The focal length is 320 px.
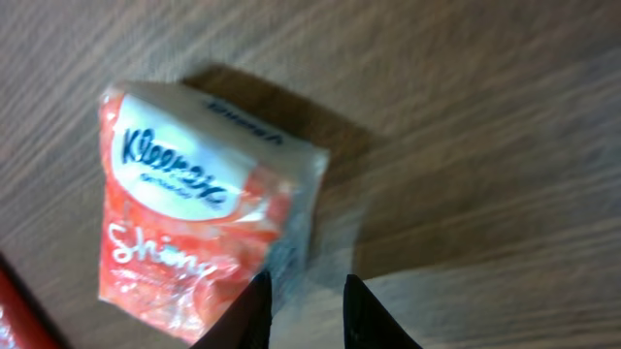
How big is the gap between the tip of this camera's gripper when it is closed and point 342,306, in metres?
0.021

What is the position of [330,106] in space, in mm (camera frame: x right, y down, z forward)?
(6, -18, 84)

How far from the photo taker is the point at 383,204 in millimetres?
89

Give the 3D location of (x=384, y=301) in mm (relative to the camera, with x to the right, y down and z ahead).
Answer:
(25, 42, 102)

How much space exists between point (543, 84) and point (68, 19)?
0.134 m

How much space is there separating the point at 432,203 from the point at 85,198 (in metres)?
0.131

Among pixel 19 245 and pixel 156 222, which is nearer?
pixel 156 222

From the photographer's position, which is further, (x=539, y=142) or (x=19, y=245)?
(x=19, y=245)

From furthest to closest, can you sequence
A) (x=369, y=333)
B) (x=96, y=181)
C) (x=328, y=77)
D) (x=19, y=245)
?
(x=19, y=245), (x=96, y=181), (x=328, y=77), (x=369, y=333)

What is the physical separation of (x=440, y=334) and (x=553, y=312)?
1.26 inches

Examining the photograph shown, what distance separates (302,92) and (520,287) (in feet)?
0.265

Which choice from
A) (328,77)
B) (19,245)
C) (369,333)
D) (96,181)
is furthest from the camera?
(19,245)

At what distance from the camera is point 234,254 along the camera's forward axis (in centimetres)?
8.5

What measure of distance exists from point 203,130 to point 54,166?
0.090m

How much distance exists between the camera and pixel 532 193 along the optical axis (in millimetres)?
77

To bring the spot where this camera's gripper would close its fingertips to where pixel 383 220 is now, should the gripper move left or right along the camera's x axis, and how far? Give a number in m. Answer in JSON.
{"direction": "right", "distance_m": 0.022}

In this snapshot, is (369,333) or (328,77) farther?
(328,77)

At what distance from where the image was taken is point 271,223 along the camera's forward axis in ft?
0.263

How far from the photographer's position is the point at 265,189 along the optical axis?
7.7 centimetres

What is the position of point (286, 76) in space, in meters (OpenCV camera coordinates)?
(-0.006, -0.026, 0.085)

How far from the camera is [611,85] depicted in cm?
6.5

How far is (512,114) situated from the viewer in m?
0.072

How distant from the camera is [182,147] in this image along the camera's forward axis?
0.256ft

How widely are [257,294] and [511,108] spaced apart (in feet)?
0.244

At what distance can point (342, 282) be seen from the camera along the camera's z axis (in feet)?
0.340

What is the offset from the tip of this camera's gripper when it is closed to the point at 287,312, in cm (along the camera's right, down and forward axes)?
(-0.7, 1.7, 2.1)

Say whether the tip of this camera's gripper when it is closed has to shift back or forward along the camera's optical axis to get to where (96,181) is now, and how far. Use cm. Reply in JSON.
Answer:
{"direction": "forward", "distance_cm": 2.7}
